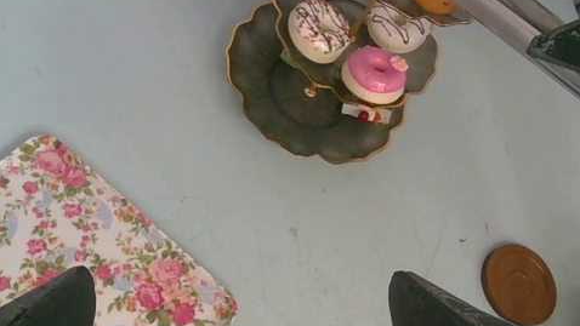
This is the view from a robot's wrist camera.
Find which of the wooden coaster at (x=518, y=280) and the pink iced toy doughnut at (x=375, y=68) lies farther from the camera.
the wooden coaster
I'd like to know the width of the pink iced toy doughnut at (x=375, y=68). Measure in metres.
0.068 m
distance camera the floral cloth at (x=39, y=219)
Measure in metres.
0.550 m
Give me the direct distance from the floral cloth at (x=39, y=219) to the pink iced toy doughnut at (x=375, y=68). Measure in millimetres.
388 mm
